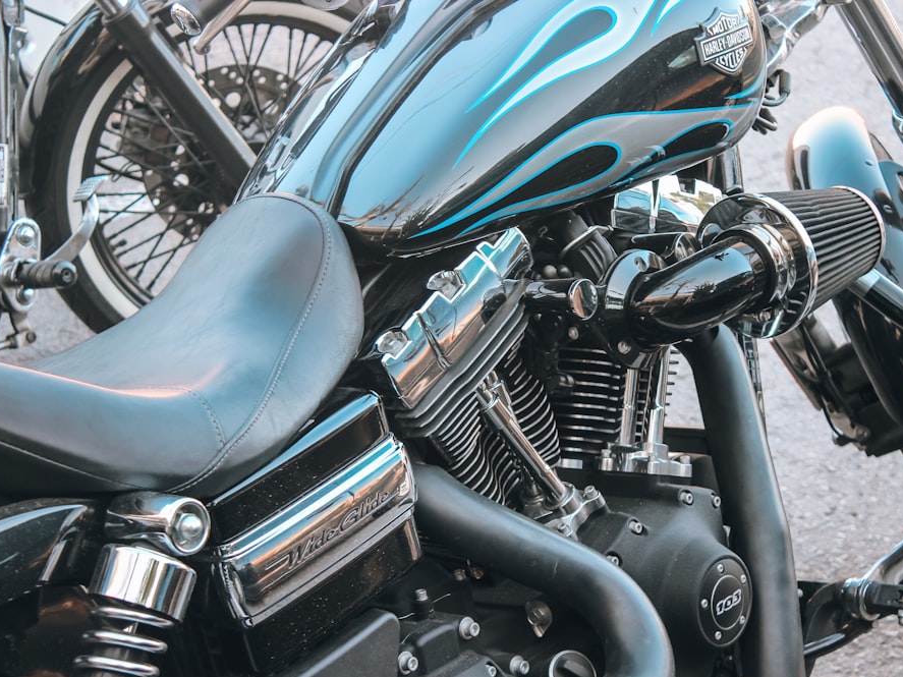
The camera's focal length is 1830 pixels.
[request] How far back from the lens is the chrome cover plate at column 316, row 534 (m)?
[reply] 1.716 meters
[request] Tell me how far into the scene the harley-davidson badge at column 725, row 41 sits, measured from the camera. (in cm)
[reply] 200.7 centimeters
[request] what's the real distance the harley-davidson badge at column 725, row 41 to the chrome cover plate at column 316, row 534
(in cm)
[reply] 72.4 centimeters
